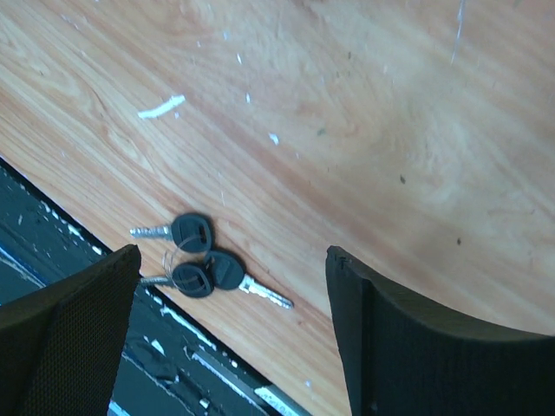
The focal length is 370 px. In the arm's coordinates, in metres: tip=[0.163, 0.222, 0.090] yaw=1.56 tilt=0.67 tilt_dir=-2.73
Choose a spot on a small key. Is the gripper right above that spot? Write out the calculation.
Small key: pixel (188, 231)
Going straight down, the gripper lands at: (279, 207)
Offset right in the picture ≈ -0.057 m
Offset up in the picture ≈ -0.020 m
Picture right, in the arm's axes = (cos(yaw), sin(yaw)) = (cos(1.56), sin(1.56)) = (0.011, 1.000)
Picture up, in the arm's axes = (-sin(yaw), cos(yaw)) = (-1.000, 0.011)
Move = offset right * picture right + offset up * picture up = -0.057 * (0.011, 1.000) + (-0.020) * (-1.000, 0.011) = (0.019, -0.057) m
Target = tip + move = (0.163, 0.222) + (0.019, -0.057) = (0.182, 0.165) m
Length of the move = sqrt(0.019^2 + (-0.057)^2) = 0.060 m
Lined up (within 0.02 m)? 0.060 >= 0.02, so no
